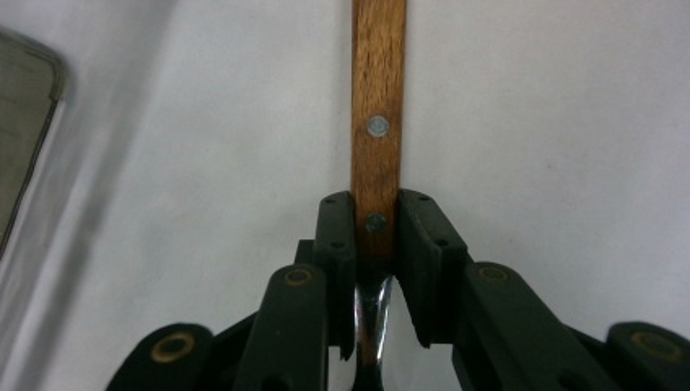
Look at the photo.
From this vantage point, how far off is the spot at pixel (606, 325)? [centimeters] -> 10.9 cm.
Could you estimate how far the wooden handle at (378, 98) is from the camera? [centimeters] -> 8.5 cm.
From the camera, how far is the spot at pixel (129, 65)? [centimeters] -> 11.0 cm.
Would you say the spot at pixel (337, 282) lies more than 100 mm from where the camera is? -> No.
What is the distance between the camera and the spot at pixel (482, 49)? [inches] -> 4.2 in.
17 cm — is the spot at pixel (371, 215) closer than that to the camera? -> Yes.
